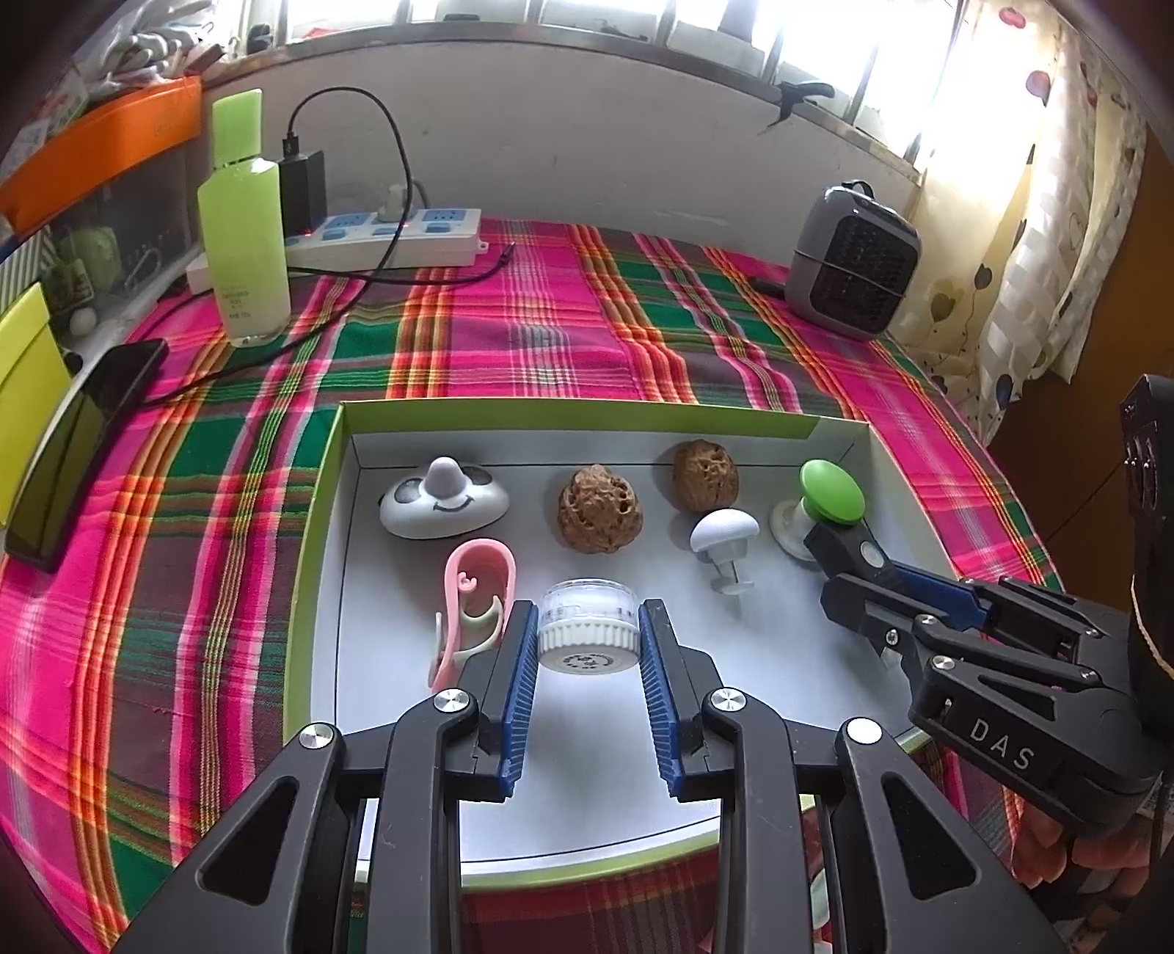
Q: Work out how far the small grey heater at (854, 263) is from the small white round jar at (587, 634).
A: 0.374 m
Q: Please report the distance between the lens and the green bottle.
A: 0.159 m
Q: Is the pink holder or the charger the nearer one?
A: the pink holder
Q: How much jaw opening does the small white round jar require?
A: 0.025 m
